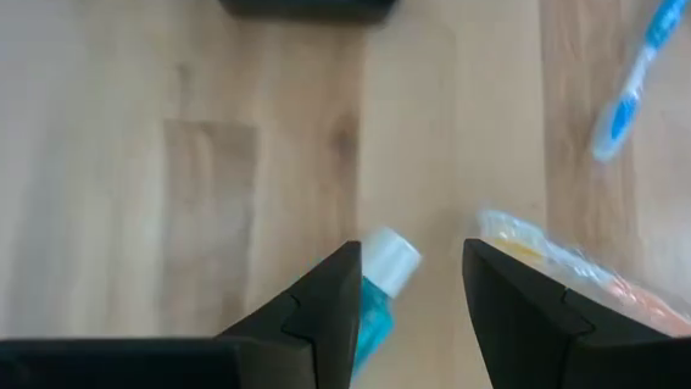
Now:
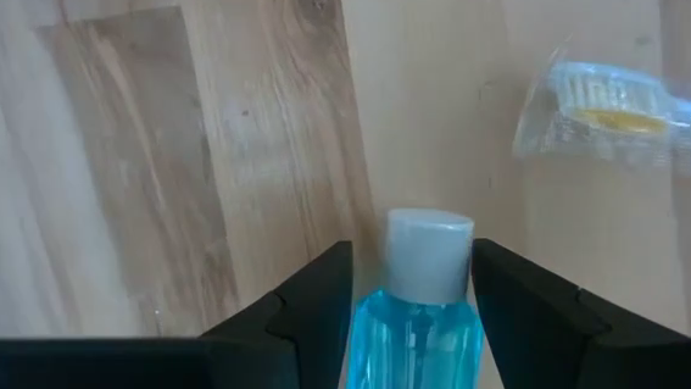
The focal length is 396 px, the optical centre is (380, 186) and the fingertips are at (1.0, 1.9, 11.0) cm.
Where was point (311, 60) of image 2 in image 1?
[333, 177]
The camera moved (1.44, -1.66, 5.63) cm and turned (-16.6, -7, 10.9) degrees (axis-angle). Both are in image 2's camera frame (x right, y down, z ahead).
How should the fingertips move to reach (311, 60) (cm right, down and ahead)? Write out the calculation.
Same point in image 1: (333, 177)
Lens distortion: small
Without the rotation = (333, 177) rotated by (16.6, 7, -10.9) degrees = (368, 64)
Parallax in x = 368 - 311 = 57 px
Pixels from centre = 368 - 380 = -12 px
Depth = (focal length * move right - pixels from centre * move ahead) / parallax = (396 * 1.44 - (-12) * 5.63) / 57 = (570.24 - (-67.56)) / 57 = 637.8 / 57 = 11.2 cm
Right of the camera = (x - centre x) * depth / focal length = (311 - 380) * 11.2 / 396 = -2.0 cm
Down from the camera = (y - centre y) * depth / focal length = (60 - 186) * 11.2 / 396 = -3.6 cm
Offset = (right, down, depth) - fingertips = (-2.0, -3.6, 11.2) - (1.0, 1.9, 11.0) = (-3.0, -5.5, 0.2) cm
Would the fingertips close on that exact spot? no
